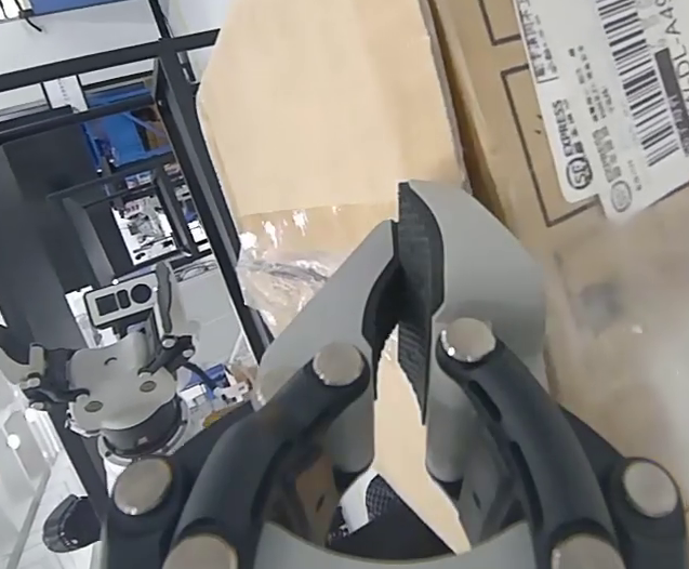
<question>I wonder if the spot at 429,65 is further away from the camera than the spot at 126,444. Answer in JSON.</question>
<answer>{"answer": false}</answer>
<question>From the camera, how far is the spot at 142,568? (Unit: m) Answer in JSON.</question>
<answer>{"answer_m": 0.071}</answer>
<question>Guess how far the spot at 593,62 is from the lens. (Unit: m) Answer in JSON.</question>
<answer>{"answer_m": 0.105}</answer>
